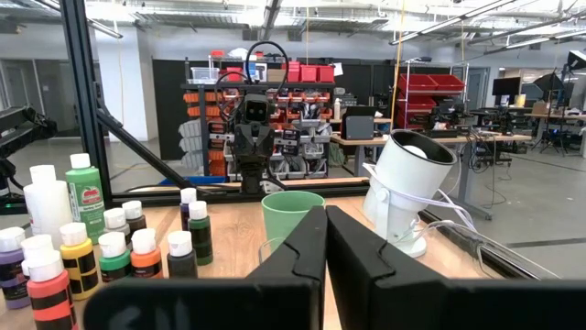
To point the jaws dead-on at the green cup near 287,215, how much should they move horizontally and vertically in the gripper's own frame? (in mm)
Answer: left: 21, down: 130
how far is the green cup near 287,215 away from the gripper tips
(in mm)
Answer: 259
